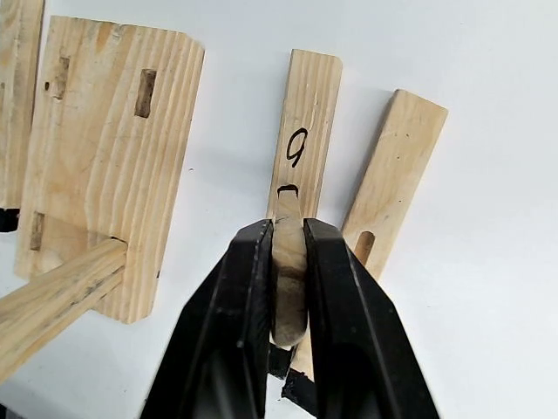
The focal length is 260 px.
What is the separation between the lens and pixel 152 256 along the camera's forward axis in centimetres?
21.2

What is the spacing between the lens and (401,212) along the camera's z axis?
0.162 meters

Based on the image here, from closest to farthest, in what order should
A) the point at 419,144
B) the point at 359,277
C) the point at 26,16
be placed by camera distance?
the point at 359,277 < the point at 419,144 < the point at 26,16

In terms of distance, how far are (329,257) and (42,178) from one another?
24.8 cm

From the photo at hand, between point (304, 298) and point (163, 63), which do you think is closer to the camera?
point (304, 298)

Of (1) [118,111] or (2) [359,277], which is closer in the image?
(2) [359,277]

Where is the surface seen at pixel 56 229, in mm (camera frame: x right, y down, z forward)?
(-181, 9, 210)

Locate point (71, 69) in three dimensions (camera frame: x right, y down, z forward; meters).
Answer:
(-0.155, -0.108, 0.192)

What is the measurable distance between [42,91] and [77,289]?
0.153m

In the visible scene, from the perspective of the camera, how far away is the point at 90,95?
19.0 cm

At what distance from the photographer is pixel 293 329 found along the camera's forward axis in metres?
0.077

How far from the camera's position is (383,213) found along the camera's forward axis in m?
0.161

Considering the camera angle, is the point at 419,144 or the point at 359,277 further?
the point at 419,144

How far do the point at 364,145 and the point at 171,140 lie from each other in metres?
0.136

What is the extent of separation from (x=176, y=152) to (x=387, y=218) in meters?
0.155

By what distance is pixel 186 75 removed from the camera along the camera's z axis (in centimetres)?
18.5

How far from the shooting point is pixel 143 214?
19.7cm

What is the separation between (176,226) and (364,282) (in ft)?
0.607

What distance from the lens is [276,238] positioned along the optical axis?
0.084 meters

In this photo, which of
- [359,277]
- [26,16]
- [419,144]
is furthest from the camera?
[26,16]

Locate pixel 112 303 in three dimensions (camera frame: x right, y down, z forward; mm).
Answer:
(-136, 67, 210)

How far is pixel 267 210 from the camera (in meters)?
0.187

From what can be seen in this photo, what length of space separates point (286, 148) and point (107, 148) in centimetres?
13.2
